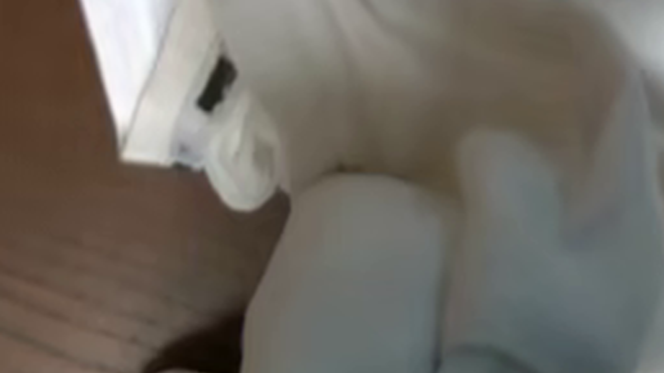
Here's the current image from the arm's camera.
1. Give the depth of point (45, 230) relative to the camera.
Approximately 23.5 centimetres.
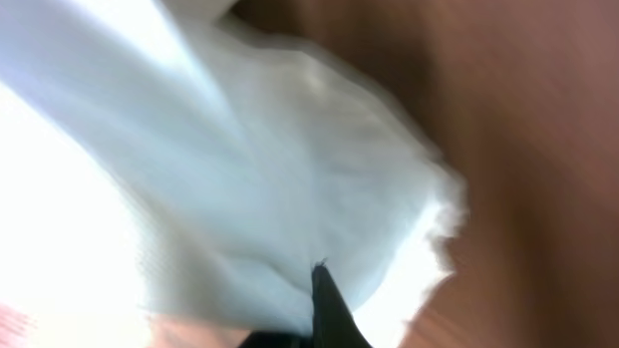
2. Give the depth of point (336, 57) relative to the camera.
Approximately 22.3 centimetres.
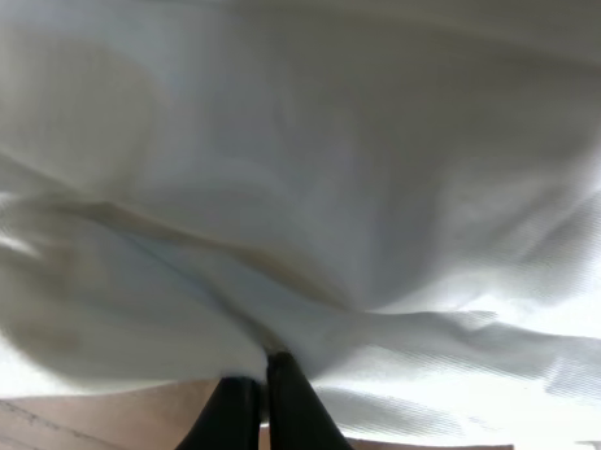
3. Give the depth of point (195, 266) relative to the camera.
Approximately 10.5 centimetres.
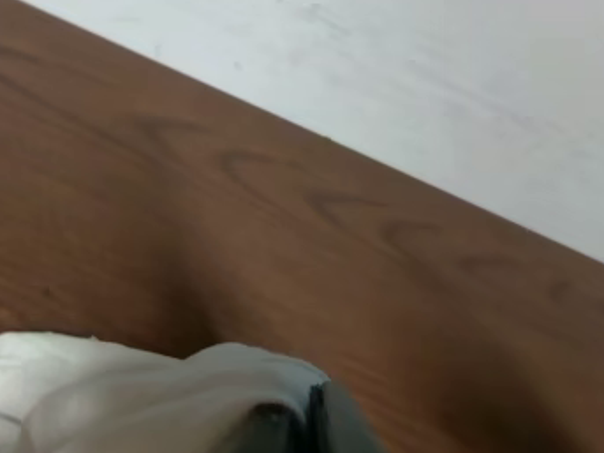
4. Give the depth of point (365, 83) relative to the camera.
Approximately 63.8 centimetres.
